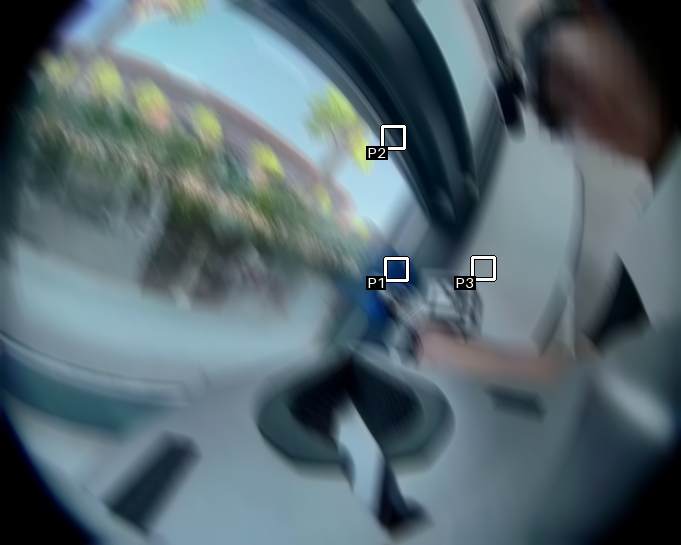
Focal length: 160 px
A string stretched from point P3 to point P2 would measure 33.2 cm.
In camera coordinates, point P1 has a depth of 31.4 cm.
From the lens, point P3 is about 30.0 cm away.
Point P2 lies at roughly 21.3 cm from the camera.
